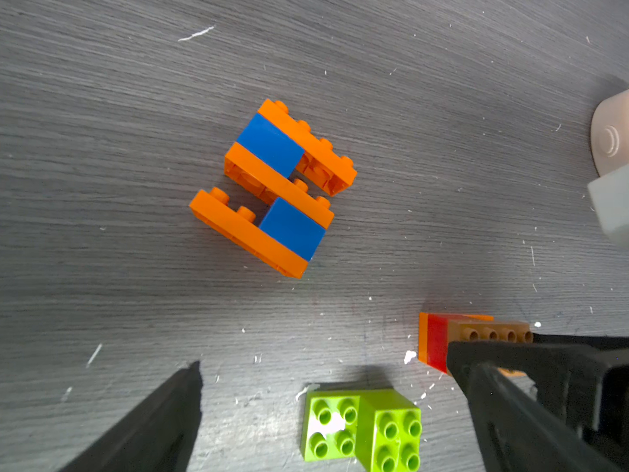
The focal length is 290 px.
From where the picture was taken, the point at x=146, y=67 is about 16.5 centimetres away.
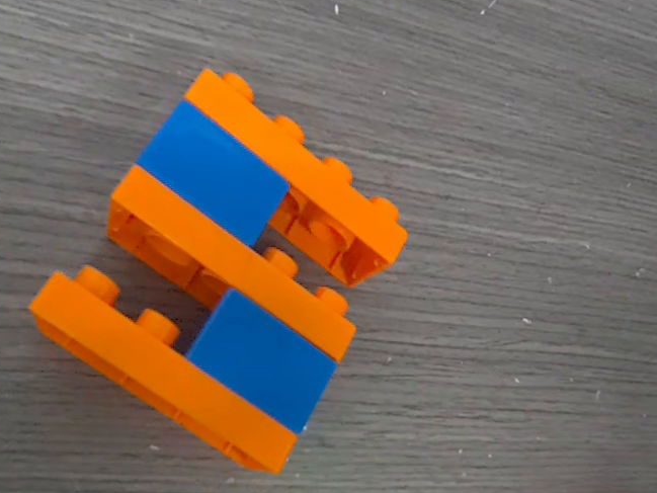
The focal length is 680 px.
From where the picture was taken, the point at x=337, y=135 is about 21.6 centimetres away.
